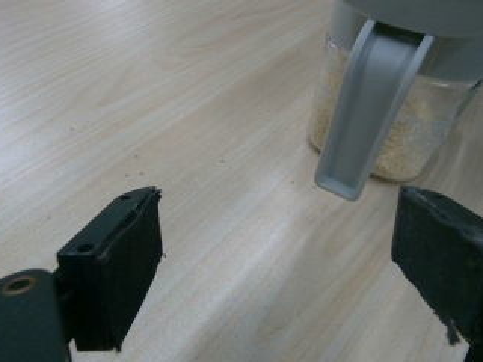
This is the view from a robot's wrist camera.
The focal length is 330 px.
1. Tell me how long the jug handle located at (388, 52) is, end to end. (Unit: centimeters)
6.9 cm.
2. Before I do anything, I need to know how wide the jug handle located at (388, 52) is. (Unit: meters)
0.021 m.
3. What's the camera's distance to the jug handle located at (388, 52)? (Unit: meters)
0.112 m.
